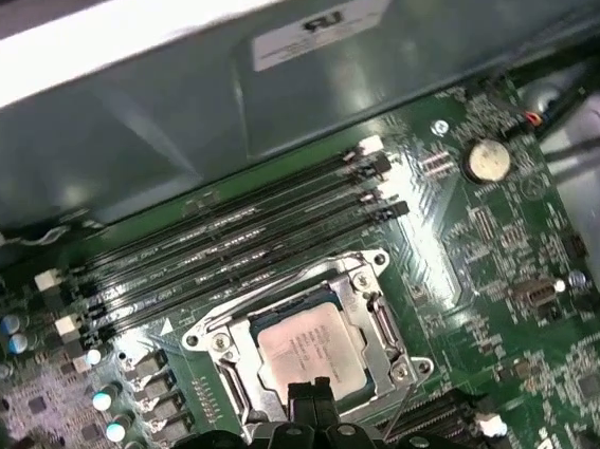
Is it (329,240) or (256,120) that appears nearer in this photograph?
(256,120)

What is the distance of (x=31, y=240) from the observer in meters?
0.158

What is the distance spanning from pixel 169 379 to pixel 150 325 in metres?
0.026

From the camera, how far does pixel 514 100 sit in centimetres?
20.8

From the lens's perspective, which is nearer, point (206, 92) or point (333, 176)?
point (206, 92)

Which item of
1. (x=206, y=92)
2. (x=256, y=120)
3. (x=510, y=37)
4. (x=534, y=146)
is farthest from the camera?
(x=534, y=146)

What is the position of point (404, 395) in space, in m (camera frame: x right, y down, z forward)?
(0.049, 0.081, 0.196)

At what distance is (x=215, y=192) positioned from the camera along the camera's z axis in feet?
0.628

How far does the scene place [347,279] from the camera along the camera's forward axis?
19.1 centimetres

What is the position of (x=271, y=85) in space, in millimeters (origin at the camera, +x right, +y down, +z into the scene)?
(-7, -35, 107)

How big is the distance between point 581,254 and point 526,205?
0.115 feet

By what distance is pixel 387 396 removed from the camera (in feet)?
0.637

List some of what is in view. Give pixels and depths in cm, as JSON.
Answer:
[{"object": "green motherboard", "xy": [500, 326], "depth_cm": 20.4}]

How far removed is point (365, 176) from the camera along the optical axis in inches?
7.52

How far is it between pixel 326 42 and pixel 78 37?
0.203 ft

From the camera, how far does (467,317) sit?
20.2cm

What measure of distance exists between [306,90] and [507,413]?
0.598 ft

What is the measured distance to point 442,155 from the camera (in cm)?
20.4
